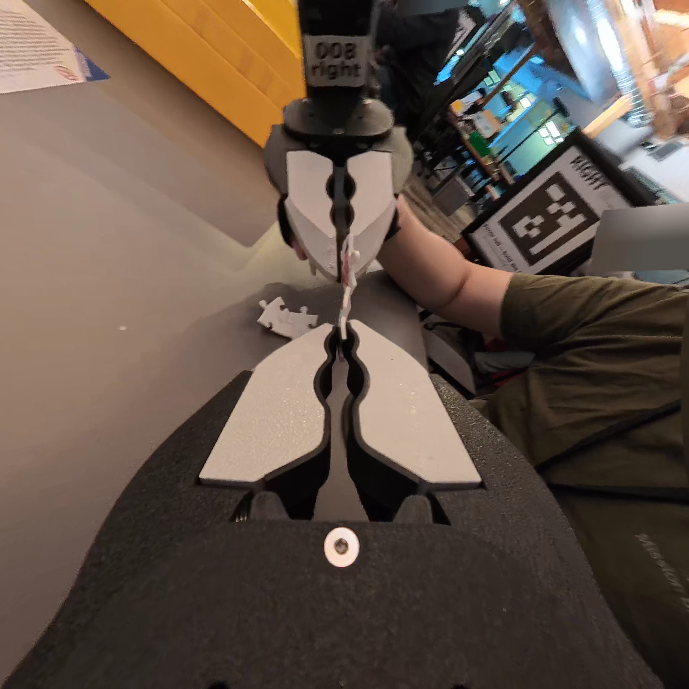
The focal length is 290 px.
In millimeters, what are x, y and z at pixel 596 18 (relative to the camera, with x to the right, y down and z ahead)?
(3510, -4551, 4031)

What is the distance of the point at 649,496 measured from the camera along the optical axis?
0.266m

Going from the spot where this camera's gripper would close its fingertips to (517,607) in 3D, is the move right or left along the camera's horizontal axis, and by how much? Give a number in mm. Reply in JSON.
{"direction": "right", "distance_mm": 27}

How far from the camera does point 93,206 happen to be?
18.7 centimetres

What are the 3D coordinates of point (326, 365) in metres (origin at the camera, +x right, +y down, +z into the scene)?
(-0.006, 0.007, 0.099)

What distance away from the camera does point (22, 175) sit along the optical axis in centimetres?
16.9

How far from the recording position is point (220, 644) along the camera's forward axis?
39mm

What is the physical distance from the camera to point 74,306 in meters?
0.154

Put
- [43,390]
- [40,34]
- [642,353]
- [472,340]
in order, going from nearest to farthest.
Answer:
[43,390]
[40,34]
[642,353]
[472,340]

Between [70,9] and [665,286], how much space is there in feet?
2.210

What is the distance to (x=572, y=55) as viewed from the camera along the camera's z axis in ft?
15.340

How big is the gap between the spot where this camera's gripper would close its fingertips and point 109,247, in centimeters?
16.0

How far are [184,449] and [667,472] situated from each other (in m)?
0.402

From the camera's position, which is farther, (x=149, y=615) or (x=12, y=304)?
(x=12, y=304)

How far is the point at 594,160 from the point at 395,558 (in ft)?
2.855

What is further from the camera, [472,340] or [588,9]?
[588,9]

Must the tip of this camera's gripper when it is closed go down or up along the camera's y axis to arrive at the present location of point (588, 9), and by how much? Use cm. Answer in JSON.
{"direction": "up", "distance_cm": 482.6}

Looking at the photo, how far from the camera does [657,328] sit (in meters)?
0.321

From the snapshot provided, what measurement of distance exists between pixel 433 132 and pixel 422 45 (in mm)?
2911

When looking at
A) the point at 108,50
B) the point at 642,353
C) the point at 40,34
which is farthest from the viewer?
the point at 642,353

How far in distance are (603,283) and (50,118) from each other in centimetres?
55.8

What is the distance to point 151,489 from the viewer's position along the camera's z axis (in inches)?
2.41

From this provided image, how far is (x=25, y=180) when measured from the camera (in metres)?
0.169

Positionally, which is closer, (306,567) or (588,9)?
(306,567)

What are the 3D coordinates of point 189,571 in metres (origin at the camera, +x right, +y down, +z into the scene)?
(-0.025, 0.036, 0.046)

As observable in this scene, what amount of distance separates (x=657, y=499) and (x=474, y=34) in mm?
2955

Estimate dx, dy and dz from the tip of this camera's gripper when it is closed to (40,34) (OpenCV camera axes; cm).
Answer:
(-23.6, -23.3, 8.1)
